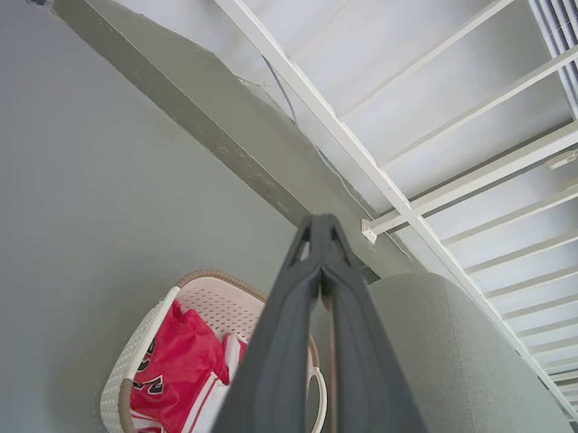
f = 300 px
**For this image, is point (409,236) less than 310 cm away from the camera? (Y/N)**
Y

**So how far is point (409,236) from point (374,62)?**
71.4 cm

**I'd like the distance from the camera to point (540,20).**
58.9 cm

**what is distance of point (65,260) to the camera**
44.1 cm

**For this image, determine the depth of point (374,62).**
88.2 cm

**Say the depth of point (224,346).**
52.6 cm

